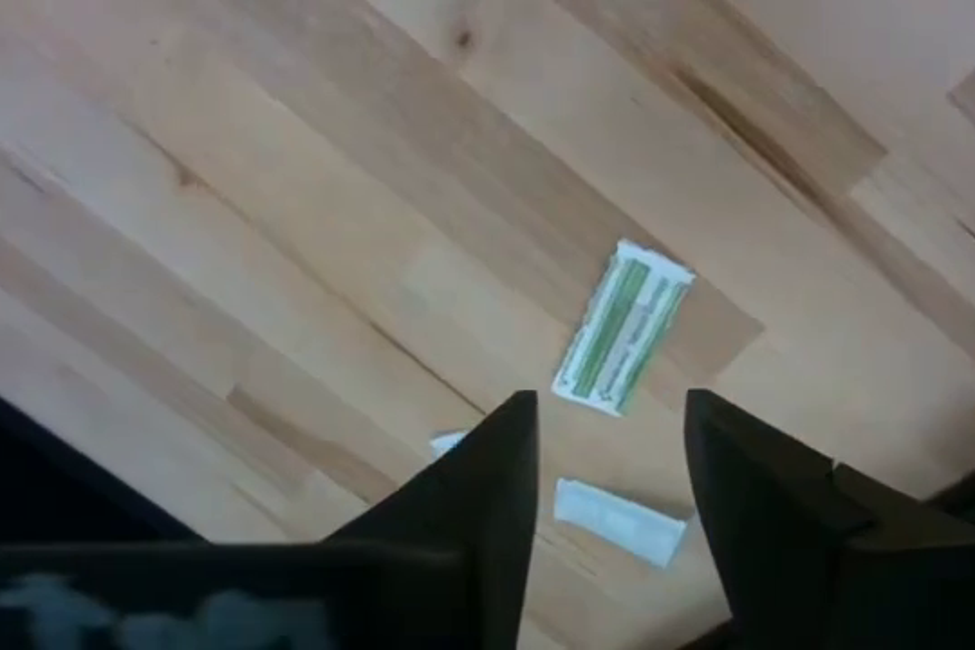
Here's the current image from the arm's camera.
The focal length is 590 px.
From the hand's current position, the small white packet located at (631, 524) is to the right.
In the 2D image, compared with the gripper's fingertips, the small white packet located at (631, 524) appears lower.
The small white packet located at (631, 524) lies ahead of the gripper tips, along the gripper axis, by 8.8 cm.
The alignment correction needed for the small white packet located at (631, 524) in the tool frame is 1.3 cm to the right and 9.4 cm down.
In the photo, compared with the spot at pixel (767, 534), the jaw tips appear higher.
